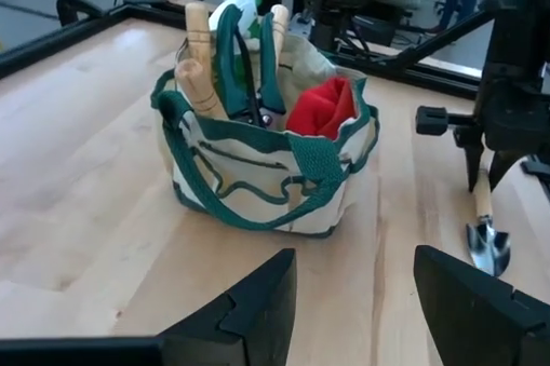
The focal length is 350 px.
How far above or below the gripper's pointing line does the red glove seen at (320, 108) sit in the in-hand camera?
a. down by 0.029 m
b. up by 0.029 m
b
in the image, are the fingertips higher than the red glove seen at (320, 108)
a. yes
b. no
b
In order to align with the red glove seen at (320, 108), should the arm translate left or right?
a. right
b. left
b
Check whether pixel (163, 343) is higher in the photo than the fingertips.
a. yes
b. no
b
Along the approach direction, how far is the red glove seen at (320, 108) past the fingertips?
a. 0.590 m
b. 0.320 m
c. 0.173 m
c
